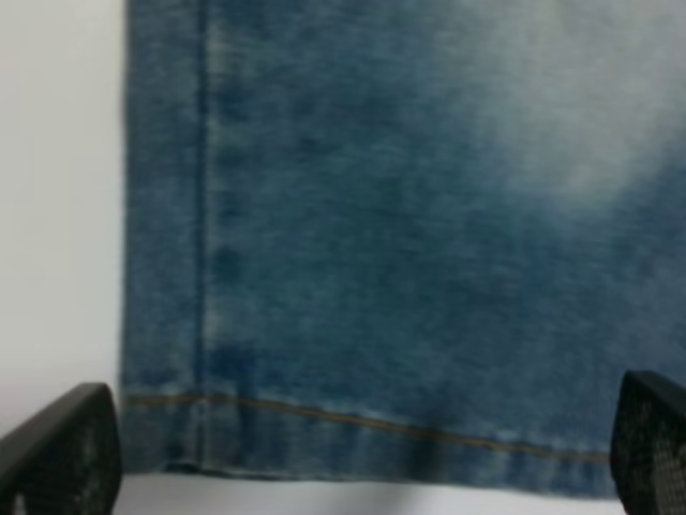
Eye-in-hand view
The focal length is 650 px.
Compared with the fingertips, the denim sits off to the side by 1.3 centimeters to the right.
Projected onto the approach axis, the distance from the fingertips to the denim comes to 4.3 centimeters.
